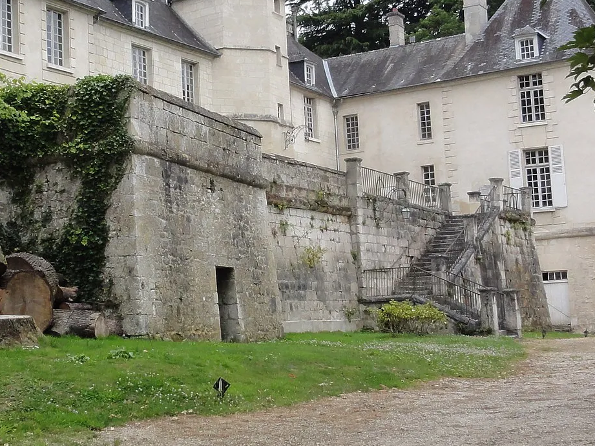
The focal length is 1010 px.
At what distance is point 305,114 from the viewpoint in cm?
3550

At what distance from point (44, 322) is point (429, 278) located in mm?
12926

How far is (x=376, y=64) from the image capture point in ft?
125

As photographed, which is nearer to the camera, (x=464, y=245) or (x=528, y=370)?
(x=528, y=370)

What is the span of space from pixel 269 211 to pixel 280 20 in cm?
1263

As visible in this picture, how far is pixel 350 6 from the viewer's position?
158 feet

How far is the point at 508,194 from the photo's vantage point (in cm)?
3181

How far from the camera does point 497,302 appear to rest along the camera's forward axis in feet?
82.0

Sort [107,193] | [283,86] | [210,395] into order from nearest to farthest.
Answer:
[210,395] < [107,193] < [283,86]

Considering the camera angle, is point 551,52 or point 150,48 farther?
point 551,52

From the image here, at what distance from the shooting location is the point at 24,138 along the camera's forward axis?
15237mm

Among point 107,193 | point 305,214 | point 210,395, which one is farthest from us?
point 305,214

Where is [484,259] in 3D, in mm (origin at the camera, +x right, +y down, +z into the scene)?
(4853, 940, 27094)

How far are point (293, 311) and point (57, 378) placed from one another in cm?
1057

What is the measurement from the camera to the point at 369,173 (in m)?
24.9

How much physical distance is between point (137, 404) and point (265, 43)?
854 inches

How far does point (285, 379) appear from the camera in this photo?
39.7ft

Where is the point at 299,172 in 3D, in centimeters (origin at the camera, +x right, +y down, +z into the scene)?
(2, -106, 2134)

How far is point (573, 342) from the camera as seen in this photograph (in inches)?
933

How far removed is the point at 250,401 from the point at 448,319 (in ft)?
40.0

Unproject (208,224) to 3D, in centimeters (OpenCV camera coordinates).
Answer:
(-146, 2, 1642)

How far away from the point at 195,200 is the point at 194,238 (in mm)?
652

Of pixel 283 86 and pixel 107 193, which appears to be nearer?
pixel 107 193
